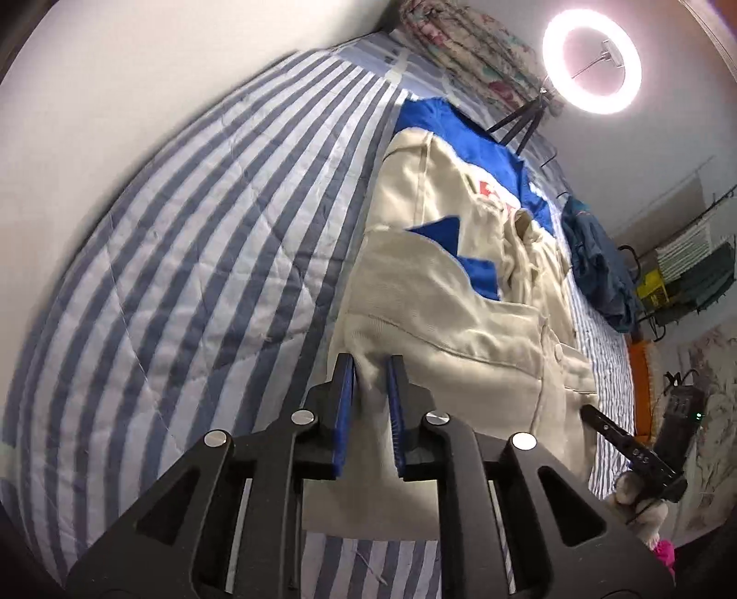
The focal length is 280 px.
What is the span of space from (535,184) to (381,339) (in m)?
0.669

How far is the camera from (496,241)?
0.242 meters

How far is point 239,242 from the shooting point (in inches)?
6.50

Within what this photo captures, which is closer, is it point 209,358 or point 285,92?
point 209,358

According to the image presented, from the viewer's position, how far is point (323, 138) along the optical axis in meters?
0.247

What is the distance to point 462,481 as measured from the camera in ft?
0.165

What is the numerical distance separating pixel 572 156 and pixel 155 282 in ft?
6.862

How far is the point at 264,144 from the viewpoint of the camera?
0.689 ft

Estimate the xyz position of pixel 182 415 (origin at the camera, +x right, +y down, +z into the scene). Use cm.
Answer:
(-9.7, 6.4, 10.9)

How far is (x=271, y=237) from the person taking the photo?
0.178 meters

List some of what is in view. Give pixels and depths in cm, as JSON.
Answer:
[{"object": "striped bed", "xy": [193, 240], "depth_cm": 15.1}]

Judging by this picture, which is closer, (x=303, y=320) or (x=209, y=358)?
(x=209, y=358)

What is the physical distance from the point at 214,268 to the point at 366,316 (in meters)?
0.097

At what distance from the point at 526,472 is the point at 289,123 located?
30.6 centimetres

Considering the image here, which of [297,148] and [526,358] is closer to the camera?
[526,358]

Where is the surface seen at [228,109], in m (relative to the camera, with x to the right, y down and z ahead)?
(-0.140, -0.178, 0.208)

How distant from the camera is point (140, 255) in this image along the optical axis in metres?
0.129

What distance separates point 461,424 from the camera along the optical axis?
72 millimetres
